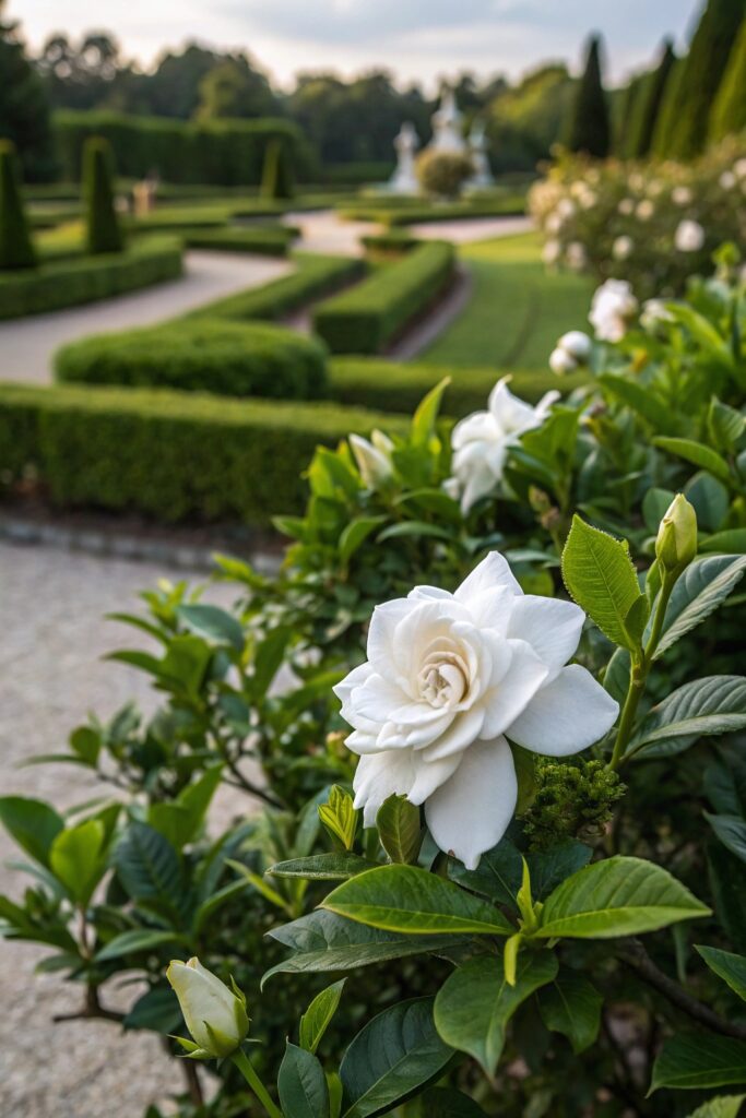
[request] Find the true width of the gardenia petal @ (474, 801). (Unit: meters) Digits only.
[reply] 0.024
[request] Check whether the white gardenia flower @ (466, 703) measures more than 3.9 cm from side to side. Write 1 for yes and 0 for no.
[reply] 1
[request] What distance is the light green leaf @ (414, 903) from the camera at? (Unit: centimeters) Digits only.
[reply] 45.9
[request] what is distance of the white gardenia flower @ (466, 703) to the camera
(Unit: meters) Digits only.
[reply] 0.454
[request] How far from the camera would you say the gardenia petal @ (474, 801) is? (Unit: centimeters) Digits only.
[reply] 45.9
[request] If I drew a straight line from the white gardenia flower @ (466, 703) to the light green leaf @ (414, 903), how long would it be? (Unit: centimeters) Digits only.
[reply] 6.5
